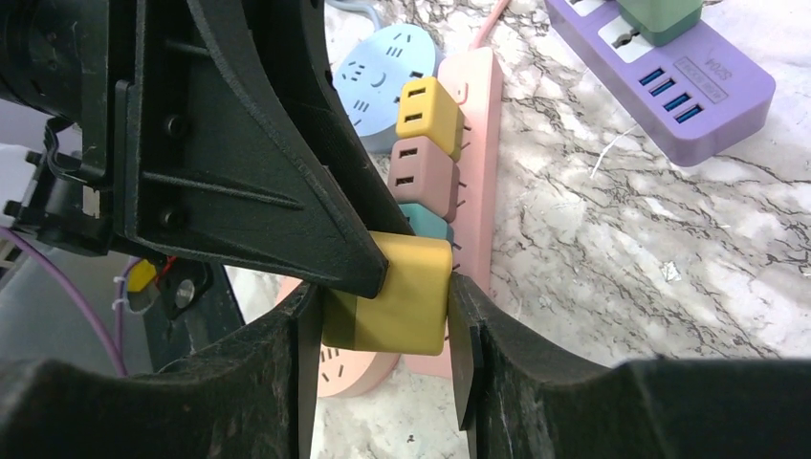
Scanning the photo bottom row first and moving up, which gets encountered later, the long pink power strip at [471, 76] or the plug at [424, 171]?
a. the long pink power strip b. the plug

a.

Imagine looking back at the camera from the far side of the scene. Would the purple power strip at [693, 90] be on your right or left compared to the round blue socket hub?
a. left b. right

a.

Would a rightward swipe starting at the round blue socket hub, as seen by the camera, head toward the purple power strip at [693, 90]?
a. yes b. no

a.

